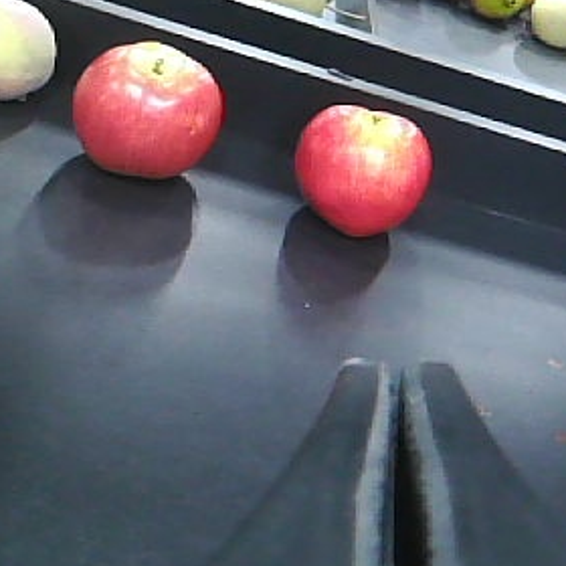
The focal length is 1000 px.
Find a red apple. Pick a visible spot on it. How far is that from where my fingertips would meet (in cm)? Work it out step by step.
Where the fingertips would meet: pixel (397, 435), depth ≈ 12.0 cm
Red apple: pixel (146, 102), depth ≈ 65.9 cm
Forward = object depth - fingertip depth = 65.9 - 12.0 = 53.9 cm
Right of the fingertips ≈ -16.5 cm
Down from the fingertips ≈ -8.5 cm
Total distance = √(forward² + right² + down²) = √(53.9² + (-16.5)² + (-8.5)²) = 57.0 cm
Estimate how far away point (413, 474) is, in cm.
9.5
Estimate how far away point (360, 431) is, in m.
0.096
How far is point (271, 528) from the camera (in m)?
0.080
